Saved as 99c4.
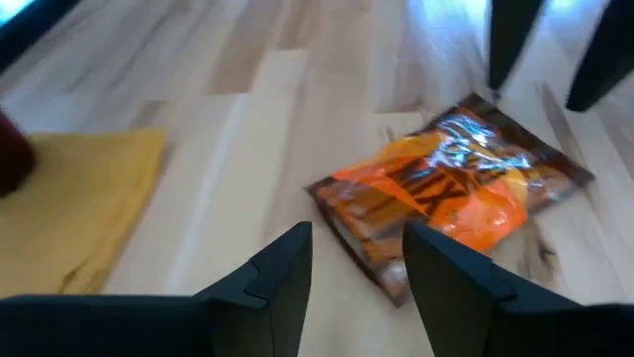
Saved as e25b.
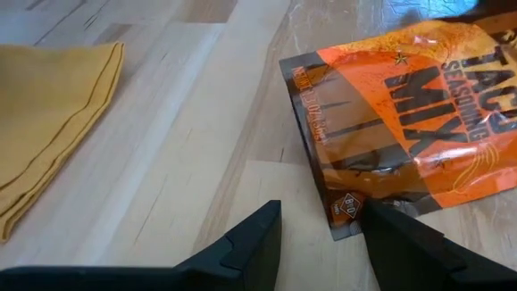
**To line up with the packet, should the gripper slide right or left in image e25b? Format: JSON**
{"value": "right"}

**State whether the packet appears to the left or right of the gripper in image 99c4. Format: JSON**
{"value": "right"}

